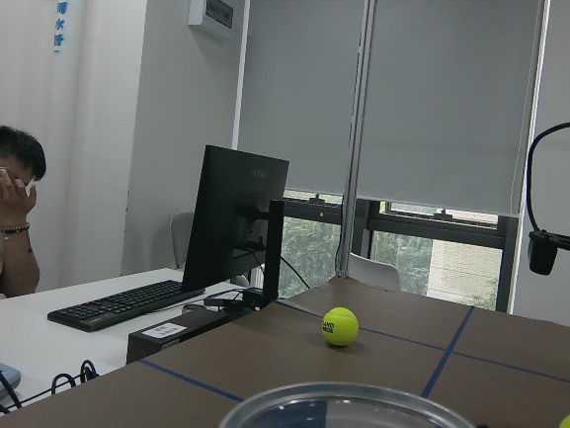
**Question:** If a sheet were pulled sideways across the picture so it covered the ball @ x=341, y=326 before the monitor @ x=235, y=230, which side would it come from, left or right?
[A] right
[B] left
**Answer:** A

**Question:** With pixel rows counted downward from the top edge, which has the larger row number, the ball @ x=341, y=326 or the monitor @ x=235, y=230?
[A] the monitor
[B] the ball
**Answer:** B

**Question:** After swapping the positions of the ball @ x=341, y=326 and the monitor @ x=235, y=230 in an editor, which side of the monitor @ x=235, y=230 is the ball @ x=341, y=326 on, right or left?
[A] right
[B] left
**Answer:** B

